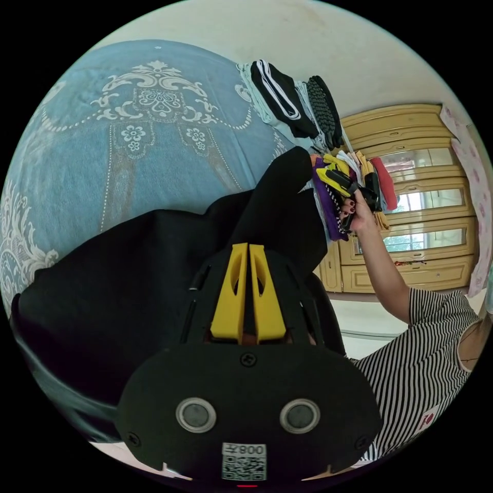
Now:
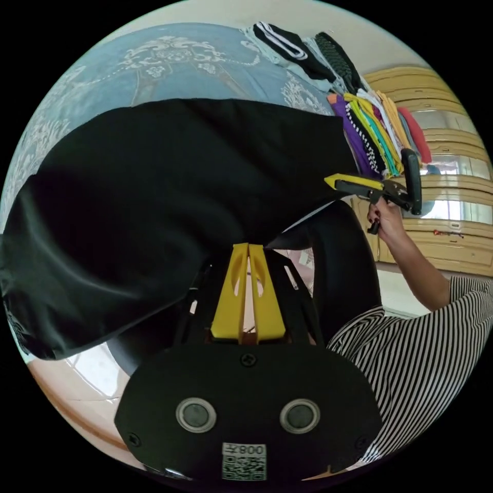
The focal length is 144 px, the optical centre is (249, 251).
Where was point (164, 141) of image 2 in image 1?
[160, 289]
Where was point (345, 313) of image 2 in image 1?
hidden
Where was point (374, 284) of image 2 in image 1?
[337, 343]
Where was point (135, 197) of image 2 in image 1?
[147, 348]
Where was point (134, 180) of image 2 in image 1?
[141, 334]
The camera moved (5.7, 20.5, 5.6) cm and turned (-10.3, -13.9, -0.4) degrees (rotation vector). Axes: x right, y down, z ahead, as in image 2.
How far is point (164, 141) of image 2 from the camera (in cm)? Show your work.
Same point in image 1: (160, 289)
Lens distortion: too large to triangulate
Estimated depth ≈ 17.6 cm
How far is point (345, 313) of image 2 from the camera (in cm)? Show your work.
Same point in image 1: hidden, so can't triangulate
Estimated depth ≈ 38.5 cm
